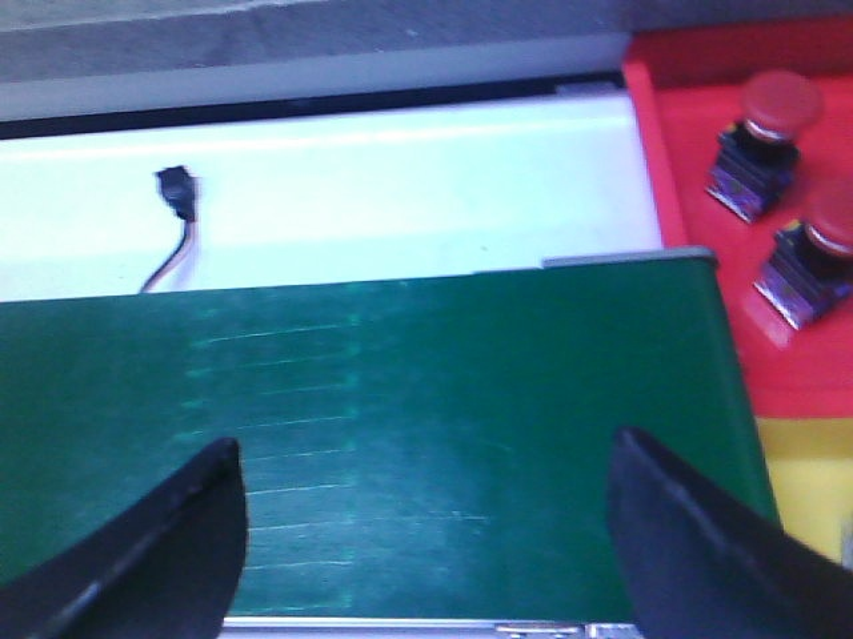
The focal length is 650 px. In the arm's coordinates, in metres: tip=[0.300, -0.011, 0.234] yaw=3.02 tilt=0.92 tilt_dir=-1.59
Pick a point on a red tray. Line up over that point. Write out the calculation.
Red tray: pixel (685, 76)
Where the gripper would land: (495, 600)
Offset right in the picture ≈ 0.139 m
Offset up in the picture ≈ 0.308 m
Picture right, in the arm's axes = (cos(yaw), sin(yaw)) = (cos(3.02), sin(3.02)) = (-0.993, 0.121)
Picture up, in the arm's axes = (-sin(yaw), cos(yaw)) = (-0.121, -0.993)
Move = offset right × picture right + offset up × picture up = 0.139 × (-0.993, 0.121) + 0.308 × (-0.121, -0.993) = (-0.175, -0.289) m
Goal = tip + move = (0.300, -0.011) + (-0.175, -0.289) = (0.125, -0.300) m
Distance to move = √((-0.175)² + (-0.289)²) = 0.338 m
Lined up before moving (within 0.02 m)? 0.338 ≥ 0.02, so no
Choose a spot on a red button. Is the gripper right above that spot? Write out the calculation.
Red button: pixel (783, 103)
Where the gripper would land: (495, 600)
Offset right in the picture ≈ 0.157 m
Offset up in the picture ≈ 0.220 m
Picture right, in the arm's axes = (cos(yaw), sin(yaw)) = (cos(3.02), sin(3.02)) = (-0.993, 0.121)
Picture up, in the arm's axes = (-sin(yaw), cos(yaw)) = (-0.121, -0.993)
Move = offset right × picture right + offset up × picture up = 0.157 × (-0.993, 0.121) + 0.220 × (-0.121, -0.993) = (-0.183, -0.199) m
Goal = tip + move = (0.300, -0.011) + (-0.183, -0.199) = (0.117, -0.210) m
Distance to move = √((-0.183)² + (-0.199)²) = 0.270 m
Lined up (within 0.02 m)? 0.270 ≥ 0.02, so no
